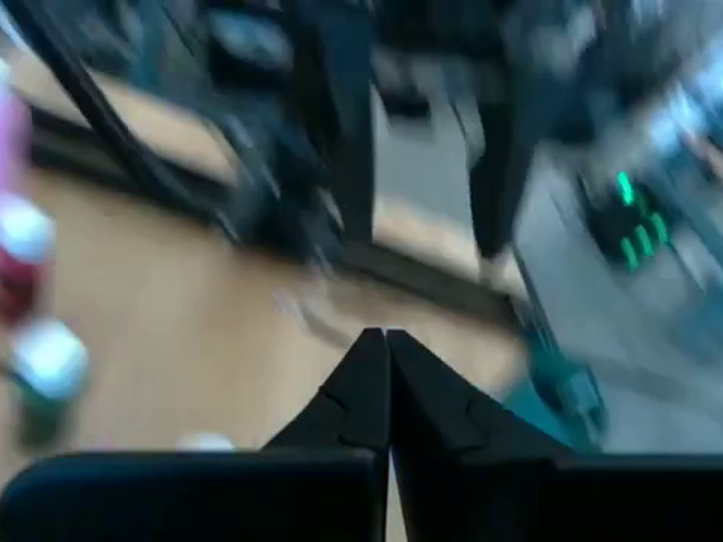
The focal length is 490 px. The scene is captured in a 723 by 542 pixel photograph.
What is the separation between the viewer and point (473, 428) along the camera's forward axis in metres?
0.07

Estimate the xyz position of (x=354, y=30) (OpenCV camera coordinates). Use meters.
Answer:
(-0.003, -0.083, 0.167)

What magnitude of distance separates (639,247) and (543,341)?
3094mm

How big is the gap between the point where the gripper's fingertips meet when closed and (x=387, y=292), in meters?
0.47

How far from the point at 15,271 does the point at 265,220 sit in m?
0.26

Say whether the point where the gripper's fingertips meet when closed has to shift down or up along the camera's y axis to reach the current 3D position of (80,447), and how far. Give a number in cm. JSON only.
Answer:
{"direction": "down", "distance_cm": 9.9}

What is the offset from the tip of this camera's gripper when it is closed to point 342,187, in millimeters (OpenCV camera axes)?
(-13, -47, 61)

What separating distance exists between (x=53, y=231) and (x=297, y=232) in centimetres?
22.8

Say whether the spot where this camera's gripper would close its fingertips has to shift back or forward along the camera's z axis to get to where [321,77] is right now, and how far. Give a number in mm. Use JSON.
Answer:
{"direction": "forward", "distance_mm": 67}

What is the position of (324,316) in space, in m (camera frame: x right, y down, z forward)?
(-0.039, 0.047, 0.505)

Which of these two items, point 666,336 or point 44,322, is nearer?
point 44,322

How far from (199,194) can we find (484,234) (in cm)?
38.6

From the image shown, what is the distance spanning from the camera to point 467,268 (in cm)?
68.6

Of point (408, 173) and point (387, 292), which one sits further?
point (408, 173)

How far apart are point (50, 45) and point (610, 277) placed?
3355 mm

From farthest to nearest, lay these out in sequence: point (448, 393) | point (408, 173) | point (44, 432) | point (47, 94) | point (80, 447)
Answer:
1. point (408, 173)
2. point (47, 94)
3. point (80, 447)
4. point (44, 432)
5. point (448, 393)

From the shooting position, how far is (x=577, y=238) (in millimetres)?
3369

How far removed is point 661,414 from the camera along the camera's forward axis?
2.34 m

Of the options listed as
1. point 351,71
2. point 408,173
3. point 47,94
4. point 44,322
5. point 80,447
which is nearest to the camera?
point 351,71

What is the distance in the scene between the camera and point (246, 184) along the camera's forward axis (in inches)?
21.46

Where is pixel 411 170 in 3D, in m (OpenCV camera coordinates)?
(0.271, -0.548, 2.680)

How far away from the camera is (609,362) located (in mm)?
2440

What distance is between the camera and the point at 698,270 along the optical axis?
3.27 m

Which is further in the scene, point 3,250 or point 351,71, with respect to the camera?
point 3,250

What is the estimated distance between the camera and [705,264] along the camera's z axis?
10.651 feet

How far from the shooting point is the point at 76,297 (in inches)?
15.07

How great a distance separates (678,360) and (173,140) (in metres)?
3.08
